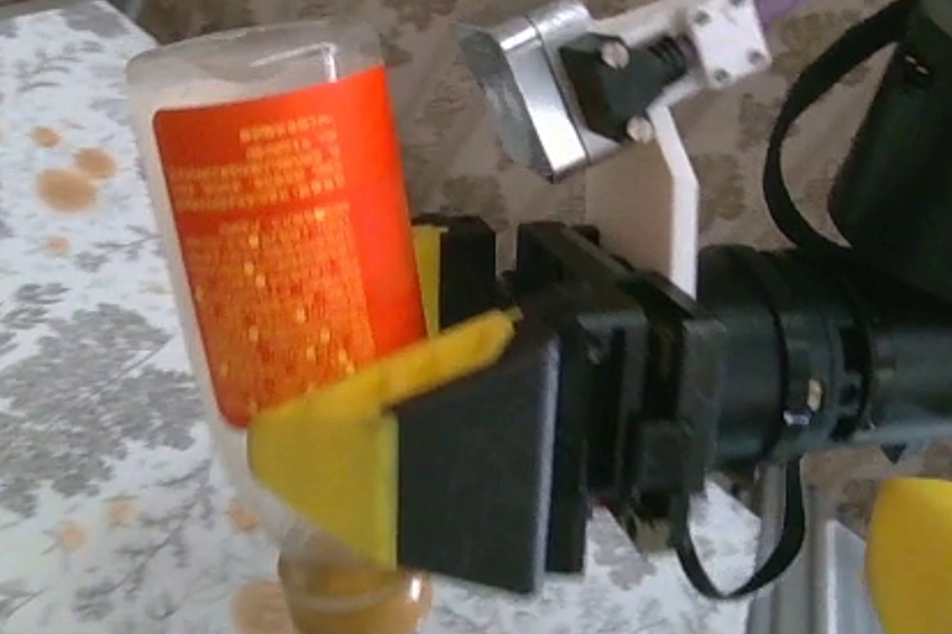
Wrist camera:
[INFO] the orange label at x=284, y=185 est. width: 5.0 cm.
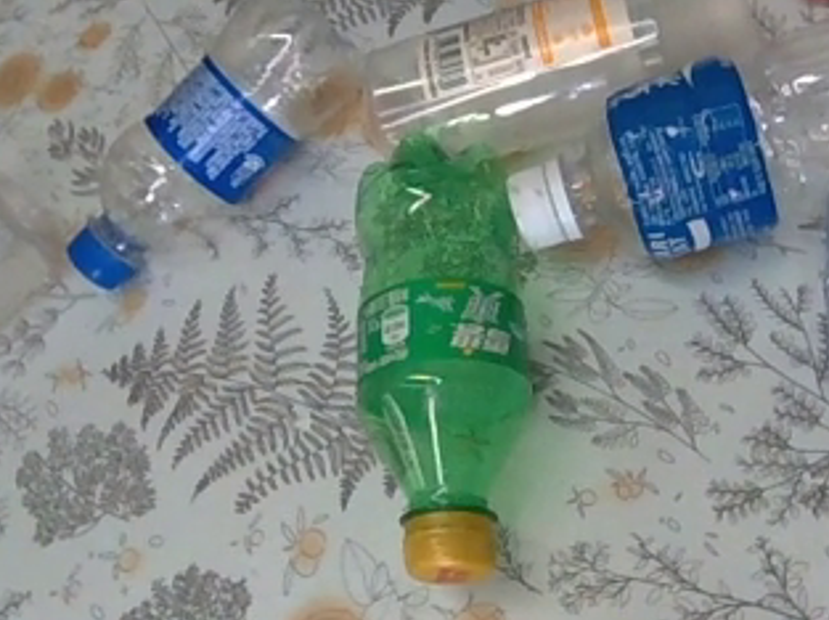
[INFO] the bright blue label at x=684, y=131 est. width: 4.6 cm.
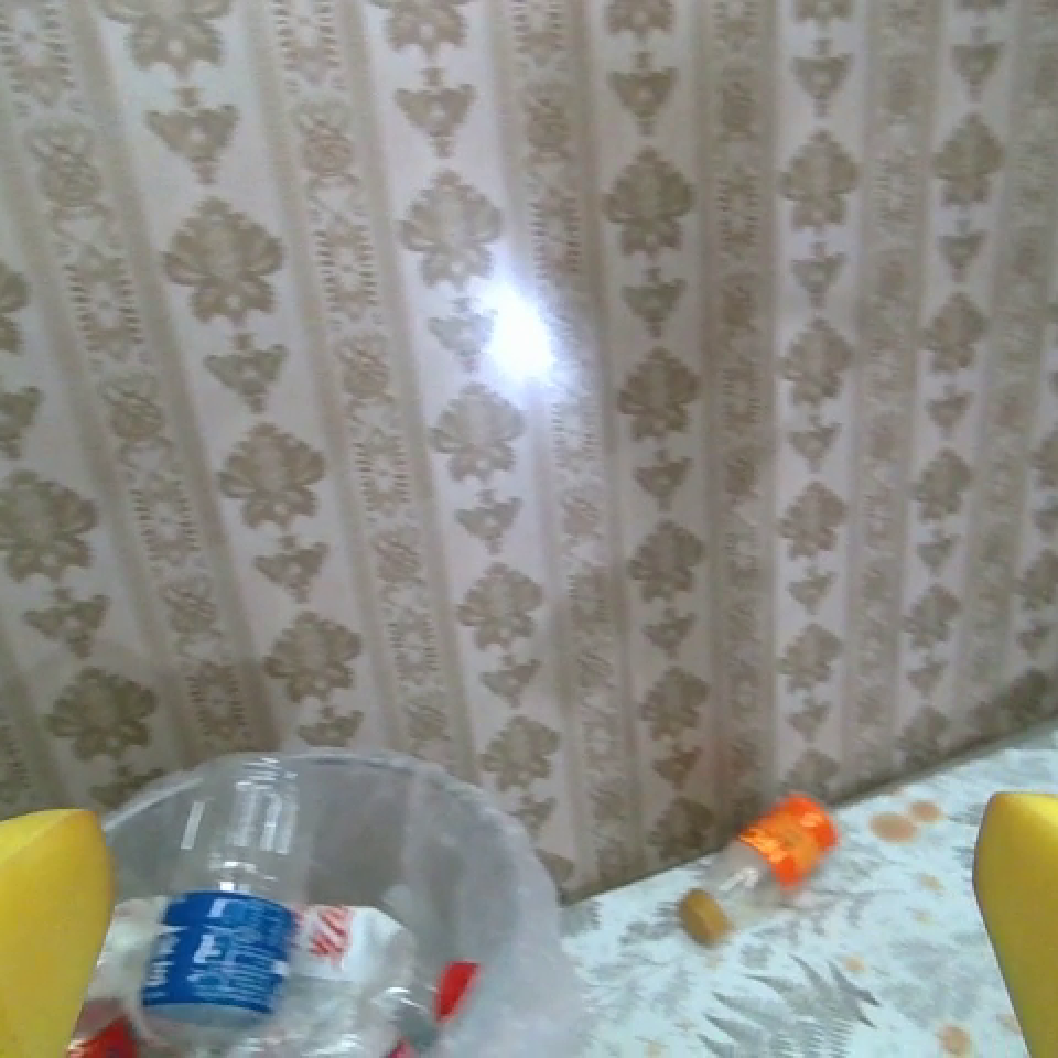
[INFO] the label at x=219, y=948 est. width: 5.9 cm.
